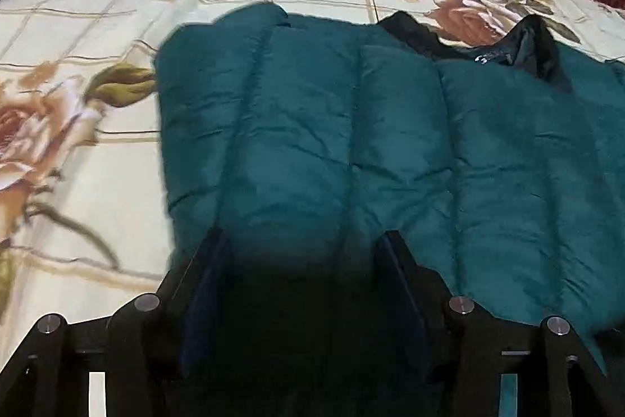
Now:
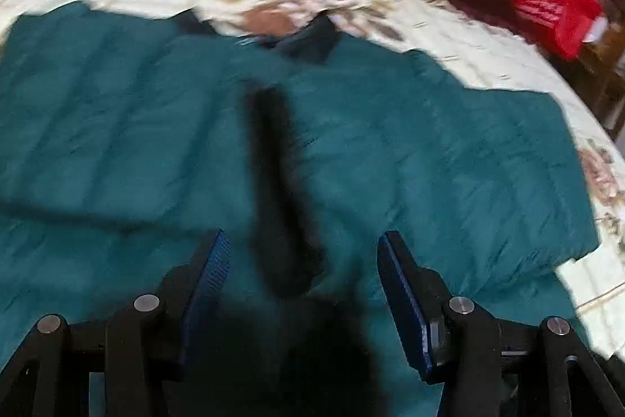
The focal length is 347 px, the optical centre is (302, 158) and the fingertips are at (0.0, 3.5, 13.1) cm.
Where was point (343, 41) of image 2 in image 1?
[561, 53]
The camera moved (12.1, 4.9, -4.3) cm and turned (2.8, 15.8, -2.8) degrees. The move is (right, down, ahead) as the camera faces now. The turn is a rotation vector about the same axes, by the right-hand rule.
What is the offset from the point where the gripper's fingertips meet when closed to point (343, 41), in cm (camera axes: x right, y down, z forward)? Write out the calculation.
In image 1: (561, 53)
Lens distortion: too large to triangulate
Estimated depth ≈ 34.0 cm
Right of the camera ≈ 4.2 cm
Down from the camera ≈ -12.0 cm
Offset = (right, down, depth) - fingertips = (4.2, -12.0, 34.0) - (0.0, 3.5, 13.1) = (4.2, -15.5, 20.9) cm
Between the fingers? no
